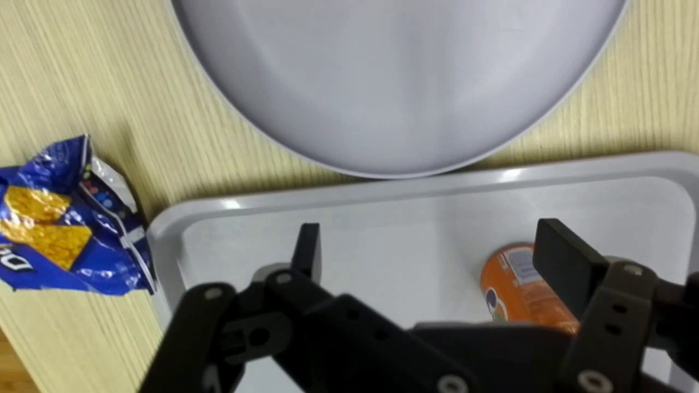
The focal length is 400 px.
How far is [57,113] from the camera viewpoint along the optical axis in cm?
28.2

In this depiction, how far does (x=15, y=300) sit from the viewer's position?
0.344m

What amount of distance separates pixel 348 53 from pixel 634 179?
0.205 meters

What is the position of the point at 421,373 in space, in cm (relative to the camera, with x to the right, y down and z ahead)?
(1.2, 3.2, 7.1)

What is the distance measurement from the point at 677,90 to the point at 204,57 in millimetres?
293

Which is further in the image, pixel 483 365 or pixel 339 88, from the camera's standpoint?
pixel 339 88

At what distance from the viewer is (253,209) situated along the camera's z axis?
0.285 metres

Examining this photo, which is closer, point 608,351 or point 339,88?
point 608,351

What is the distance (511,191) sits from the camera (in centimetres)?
27.3

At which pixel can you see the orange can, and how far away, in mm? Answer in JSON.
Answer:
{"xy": [513, 284], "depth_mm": 248}

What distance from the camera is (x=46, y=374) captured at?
37.2cm

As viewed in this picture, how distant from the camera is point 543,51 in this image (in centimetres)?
23.9

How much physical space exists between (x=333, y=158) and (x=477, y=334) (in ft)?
0.616

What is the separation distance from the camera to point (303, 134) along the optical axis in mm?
264

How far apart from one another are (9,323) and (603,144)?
0.500 m

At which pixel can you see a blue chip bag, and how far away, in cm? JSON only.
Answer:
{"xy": [60, 229], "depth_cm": 25.1}

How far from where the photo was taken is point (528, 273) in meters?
0.250

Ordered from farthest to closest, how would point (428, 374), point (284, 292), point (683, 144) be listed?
point (683, 144) > point (284, 292) > point (428, 374)

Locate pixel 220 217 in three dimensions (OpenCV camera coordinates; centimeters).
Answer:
(-9.9, 1.9, 29.8)
